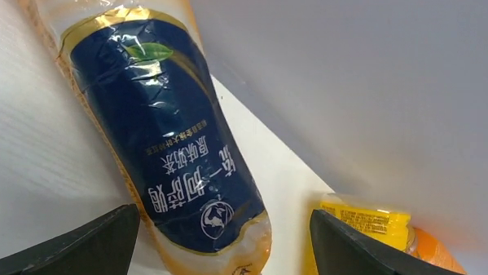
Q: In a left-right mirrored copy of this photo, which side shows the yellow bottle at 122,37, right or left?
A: Right
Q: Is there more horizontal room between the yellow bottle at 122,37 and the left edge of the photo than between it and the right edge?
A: No
